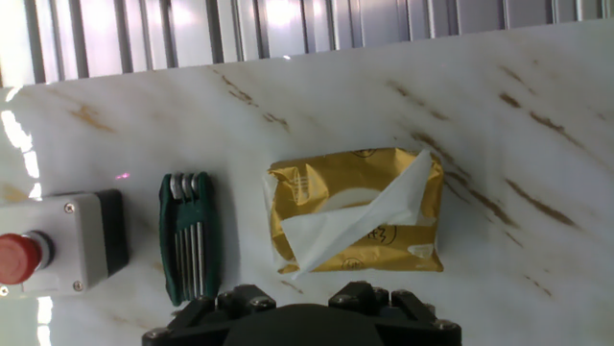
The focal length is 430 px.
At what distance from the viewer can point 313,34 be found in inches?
14.40

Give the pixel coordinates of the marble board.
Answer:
[537, 115]

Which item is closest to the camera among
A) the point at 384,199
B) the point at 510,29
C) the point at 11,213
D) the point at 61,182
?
the point at 384,199

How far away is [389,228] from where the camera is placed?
303mm

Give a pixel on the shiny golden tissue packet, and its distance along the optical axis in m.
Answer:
[321, 178], 0.323 m

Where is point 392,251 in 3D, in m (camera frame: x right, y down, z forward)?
(0.061, 0.060, 0.316)

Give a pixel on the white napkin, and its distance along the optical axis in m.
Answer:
(355, 216), 0.289 m

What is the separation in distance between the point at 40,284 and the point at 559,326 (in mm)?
413

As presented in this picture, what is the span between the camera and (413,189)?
278 mm

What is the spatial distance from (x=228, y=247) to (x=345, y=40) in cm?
20.3

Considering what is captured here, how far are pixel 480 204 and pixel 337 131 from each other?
135 millimetres

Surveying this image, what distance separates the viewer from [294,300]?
37.8cm

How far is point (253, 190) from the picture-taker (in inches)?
14.71

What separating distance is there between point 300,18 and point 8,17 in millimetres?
255

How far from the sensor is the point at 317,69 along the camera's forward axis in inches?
14.37

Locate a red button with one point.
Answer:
(17, 259)

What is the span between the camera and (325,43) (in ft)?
1.200

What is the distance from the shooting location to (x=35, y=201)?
315mm

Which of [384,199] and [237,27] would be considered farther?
[237,27]

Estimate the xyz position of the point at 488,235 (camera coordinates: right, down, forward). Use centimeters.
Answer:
(15.1, 5.6, 36.7)

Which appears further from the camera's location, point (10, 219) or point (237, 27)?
point (237, 27)
